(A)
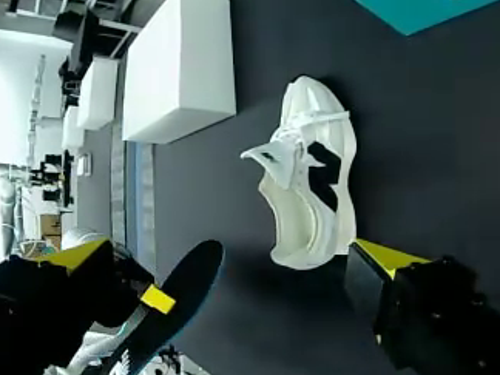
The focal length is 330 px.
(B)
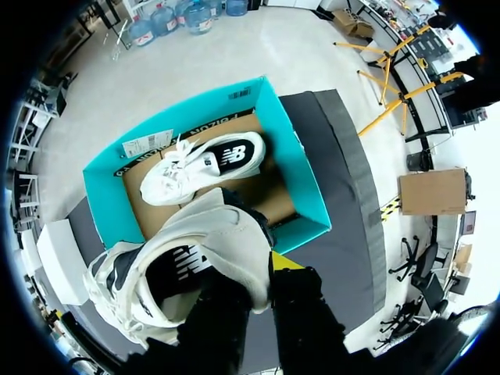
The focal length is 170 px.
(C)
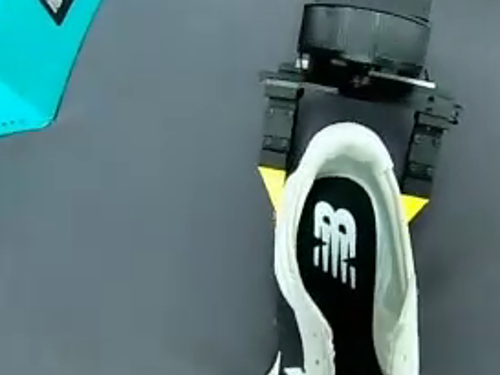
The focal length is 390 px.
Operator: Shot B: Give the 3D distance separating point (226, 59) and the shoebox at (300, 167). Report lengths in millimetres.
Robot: Best guess: 1472 millimeters.
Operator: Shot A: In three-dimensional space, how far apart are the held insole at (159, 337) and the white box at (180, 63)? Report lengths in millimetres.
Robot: About 497 millimeters.
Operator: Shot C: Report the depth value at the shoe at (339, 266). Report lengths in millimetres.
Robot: 258 millimeters, roughly.
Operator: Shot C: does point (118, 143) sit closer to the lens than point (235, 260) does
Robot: no
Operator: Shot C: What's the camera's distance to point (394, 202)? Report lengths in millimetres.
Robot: Approximately 224 millimeters.
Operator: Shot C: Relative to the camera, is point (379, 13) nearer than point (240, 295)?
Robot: yes
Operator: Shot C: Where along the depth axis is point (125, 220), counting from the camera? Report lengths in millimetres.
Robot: Looks like 332 millimeters.
